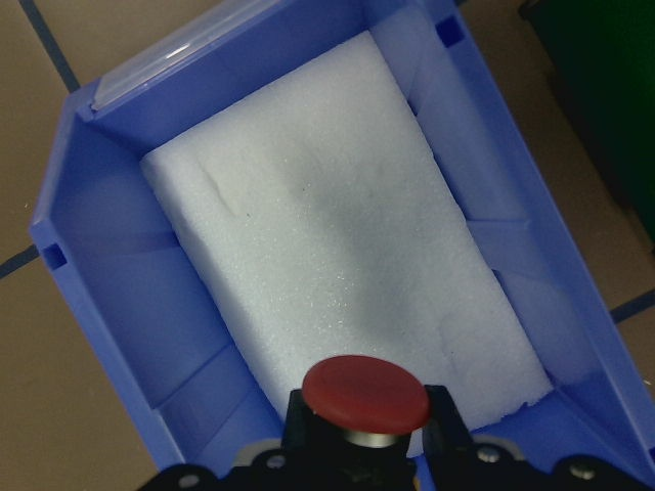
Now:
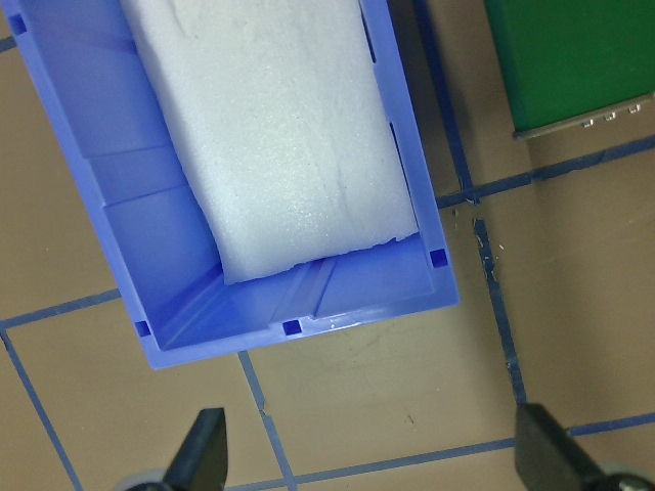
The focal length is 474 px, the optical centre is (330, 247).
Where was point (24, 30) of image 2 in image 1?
[63, 262]
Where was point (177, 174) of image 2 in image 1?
[245, 376]
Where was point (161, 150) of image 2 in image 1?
[224, 354]
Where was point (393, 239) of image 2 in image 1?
[524, 405]
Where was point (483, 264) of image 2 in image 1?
hidden
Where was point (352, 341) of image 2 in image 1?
out of view
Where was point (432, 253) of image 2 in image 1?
[654, 451]
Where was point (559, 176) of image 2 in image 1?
out of view
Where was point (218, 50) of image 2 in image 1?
[275, 225]
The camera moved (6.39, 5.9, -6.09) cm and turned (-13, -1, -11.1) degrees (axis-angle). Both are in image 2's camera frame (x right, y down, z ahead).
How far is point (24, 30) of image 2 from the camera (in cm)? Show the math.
In image 1: (63, 262)
Lens distortion: small
With the camera's turn undone = (63, 262) rotated by (13, 1, 11.1) degrees = (78, 102)
Parallax in y = 102 - 30 = 72 px
Pixels from centre = 102 - 247 = -145 px
Depth = (focal length * move down - pixels from centre * move ahead) / parallax = (474 * 5.9 - (-145) * (-6.09)) / 72 = (2796.6 - 883.05) / 72 = 1913.55 / 72 = 26.6 cm
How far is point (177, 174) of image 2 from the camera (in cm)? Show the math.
In image 1: (245, 376)
Lens distortion: small
With the camera's turn undone = (245, 376) rotated by (13, 1, 11.1) degrees = (244, 249)
Parallax in y = 249 - 174 = 75 px
Pixels from centre = 249 - 247 = 2 px
Depth = (focal length * move down - pixels from centre * move ahead) / parallax = (474 * 5.9 - 2 * (-6.09)) / 75 = (2796.6 - (-12.18)) / 75 = 2808.78 / 75 = 37.5 cm
